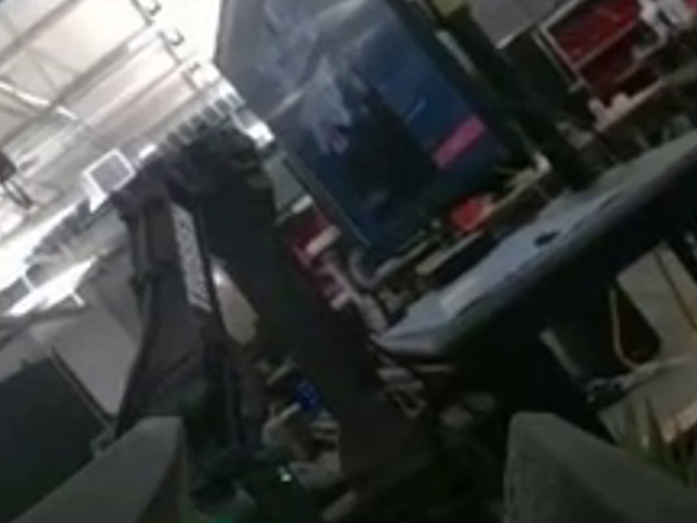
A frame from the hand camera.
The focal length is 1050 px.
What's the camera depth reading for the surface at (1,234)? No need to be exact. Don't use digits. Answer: fifteen feet
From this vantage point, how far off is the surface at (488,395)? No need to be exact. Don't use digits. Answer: four feet
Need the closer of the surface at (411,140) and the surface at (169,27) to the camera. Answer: the surface at (411,140)
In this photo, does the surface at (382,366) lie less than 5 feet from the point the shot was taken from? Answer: yes
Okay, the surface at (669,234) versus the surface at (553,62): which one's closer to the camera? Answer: the surface at (669,234)
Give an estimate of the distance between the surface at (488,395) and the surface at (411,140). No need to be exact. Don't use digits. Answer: one foot
